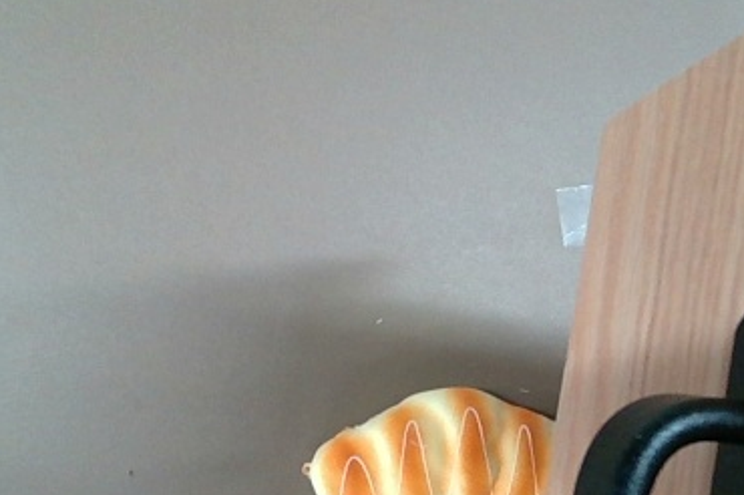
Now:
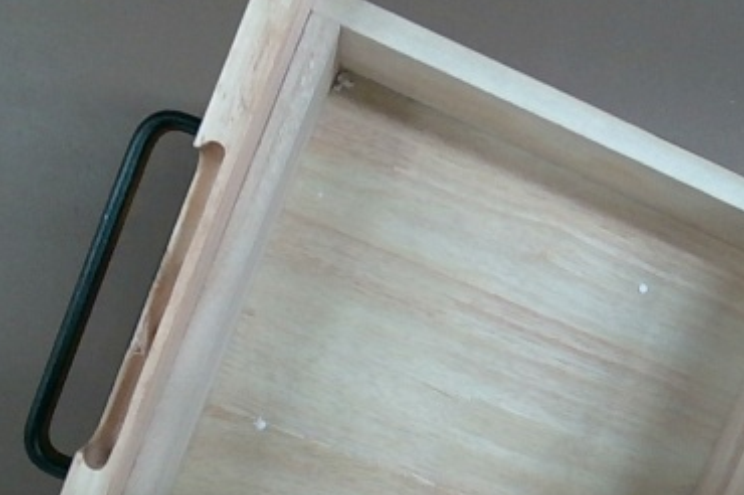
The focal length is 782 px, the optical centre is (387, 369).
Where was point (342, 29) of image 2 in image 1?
out of view
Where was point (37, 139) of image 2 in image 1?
[60, 385]
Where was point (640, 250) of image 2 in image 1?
out of view
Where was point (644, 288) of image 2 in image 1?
out of view
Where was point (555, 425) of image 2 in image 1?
out of view
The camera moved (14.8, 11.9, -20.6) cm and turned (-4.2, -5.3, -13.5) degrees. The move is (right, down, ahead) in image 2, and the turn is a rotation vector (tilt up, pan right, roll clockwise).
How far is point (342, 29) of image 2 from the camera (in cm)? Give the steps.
In image 1: out of view, so can't triangulate
Depth by eye ≈ 31.0 cm
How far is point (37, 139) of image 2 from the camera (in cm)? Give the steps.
In image 1: (60, 385)
Lens distortion: small
Corrected for the turn = (60, 385) rotated by (4.2, 5.3, 13.5) degrees = (152, 262)
Parallax in y = 262 - 139 = 123 px
Pixels from centre = 262 - 369 = -107 px
Depth = (focal length * move down - pixels from centre * move ahead) / parallax = (782 * 11.9 - (-107) * (-20.6)) / 123 = (9305.8 - 2204.2) / 123 = 7101.6 / 123 = 57.7 cm
